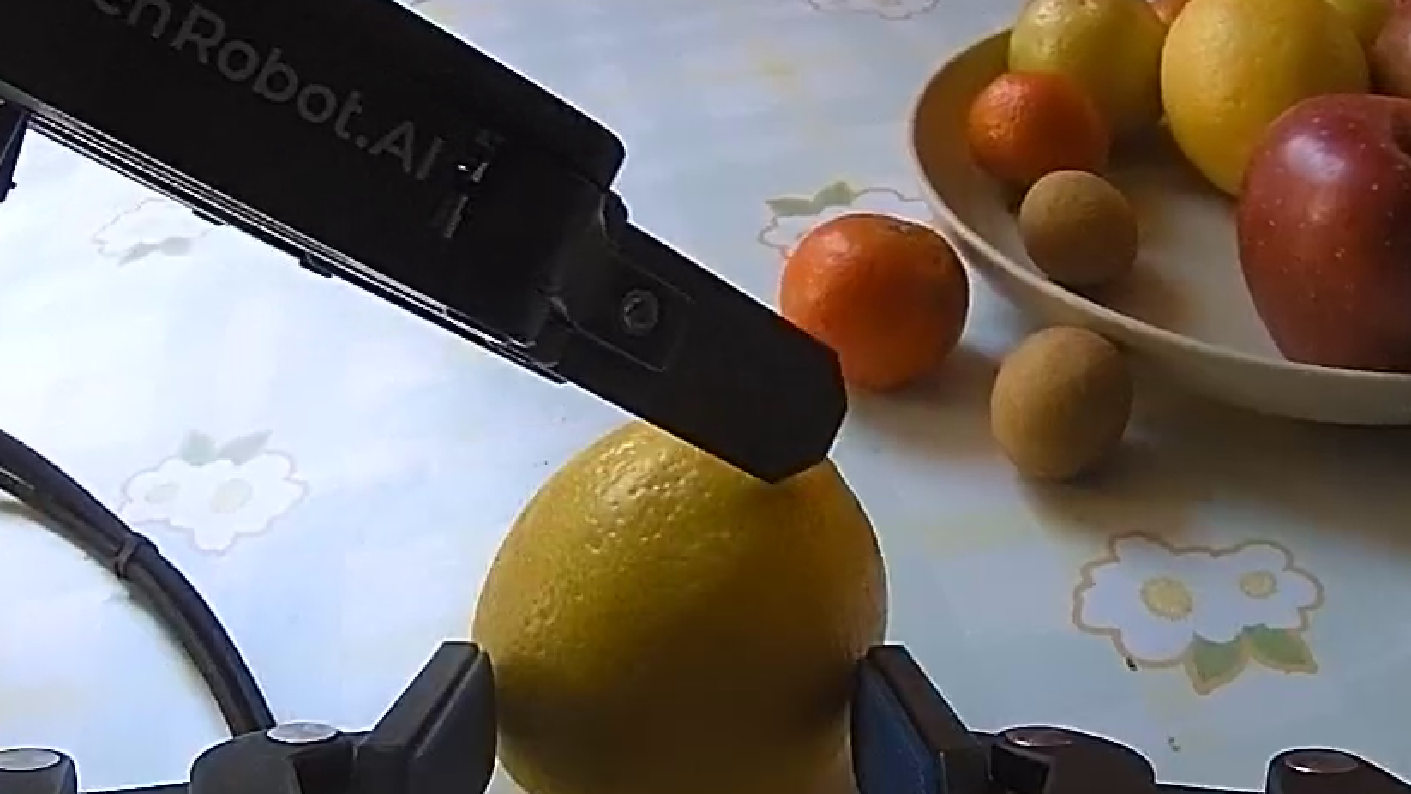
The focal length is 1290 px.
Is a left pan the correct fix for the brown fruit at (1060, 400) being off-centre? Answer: No
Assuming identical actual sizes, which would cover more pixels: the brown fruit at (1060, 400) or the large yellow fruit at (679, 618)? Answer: The large yellow fruit
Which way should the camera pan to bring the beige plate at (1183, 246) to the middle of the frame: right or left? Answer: Right
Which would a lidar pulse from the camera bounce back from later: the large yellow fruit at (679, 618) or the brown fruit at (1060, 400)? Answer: The brown fruit
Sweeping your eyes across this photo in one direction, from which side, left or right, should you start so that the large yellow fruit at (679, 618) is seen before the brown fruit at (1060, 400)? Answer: Left
